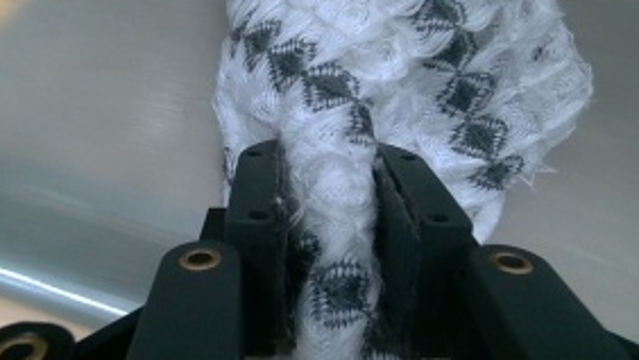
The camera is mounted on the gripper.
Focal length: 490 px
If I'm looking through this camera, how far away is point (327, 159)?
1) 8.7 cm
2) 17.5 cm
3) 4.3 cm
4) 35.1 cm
1
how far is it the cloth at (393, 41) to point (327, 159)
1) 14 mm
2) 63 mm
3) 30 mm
3
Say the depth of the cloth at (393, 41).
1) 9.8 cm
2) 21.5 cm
1
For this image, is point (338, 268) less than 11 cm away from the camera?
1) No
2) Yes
2
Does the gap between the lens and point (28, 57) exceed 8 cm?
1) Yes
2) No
1
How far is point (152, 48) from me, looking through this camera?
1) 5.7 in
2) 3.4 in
1
